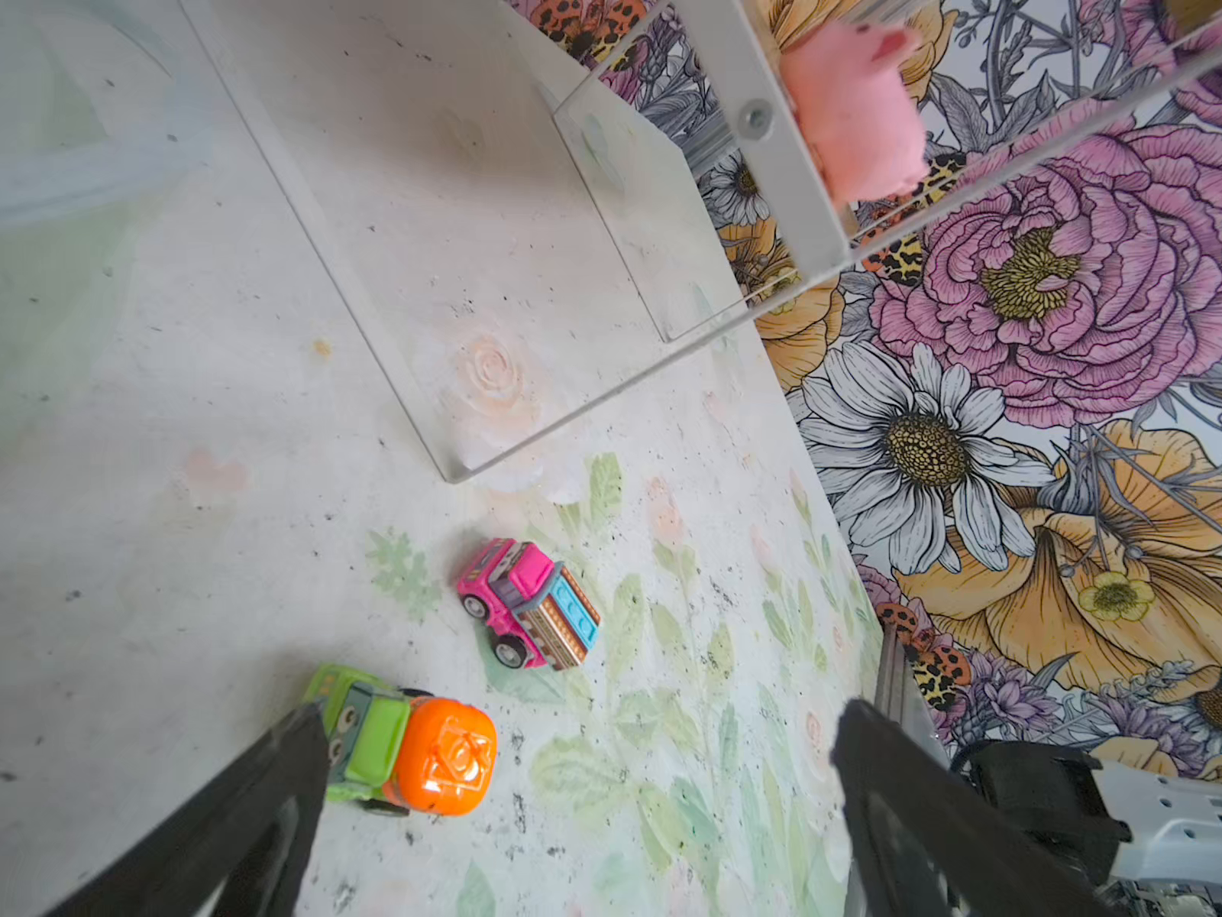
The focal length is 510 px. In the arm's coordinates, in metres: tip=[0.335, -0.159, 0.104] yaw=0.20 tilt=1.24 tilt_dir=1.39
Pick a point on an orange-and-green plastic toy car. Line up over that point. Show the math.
Orange-and-green plastic toy car: pixel (412, 746)
Where the gripper would land: (391, 763)
Error right in the picture ≈ 0.004 m
Error up in the picture ≈ 0.004 m
Picture right, in the arm's axes = (cos(yaw), sin(yaw)) = (cos(0.20), sin(0.20)) = (0.980, 0.199)
Picture up, in the arm's axes = (-sin(yaw), cos(yaw)) = (-0.199, 0.980)
Move = error right × picture right + error up × picture up = 0.004 × (0.980, 0.199) + 0.004 × (-0.199, 0.980) = (0.003, 0.005) m
New position = tip + move = (0.335, -0.159) + (0.003, 0.005) = (0.338, -0.154) m
Length of the move = √(0.003² + 0.005²) = 0.006 m
Already lined up (within 0.02 m)? 0.006 < 0.02, so yes
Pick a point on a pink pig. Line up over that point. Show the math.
Pink pig: pixel (860, 122)
Where the gripper would land: (391, 763)
Error right in the picture ≈ 0.022 m
Error up in the picture ≈ 0.131 m
Picture right, in the arm's axes = (cos(yaw), sin(yaw)) = (cos(0.20), sin(0.20)) = (0.980, 0.199)
Picture up, in the arm's axes = (-sin(yaw), cos(yaw)) = (-0.199, 0.980)
Move = error right × picture right + error up × picture up = 0.022 × (0.980, 0.199) + 0.131 × (-0.199, 0.980) = (-0.005, 0.133) m
New position = tip + move = (0.335, -0.159) + (-0.005, 0.133) = (0.330, -0.026) m
Length of the move = √((-0.005)² + 0.133²) = 0.133 m
Already lined up (within 0.02 m)? 0.133 ≥ 0.02, so no
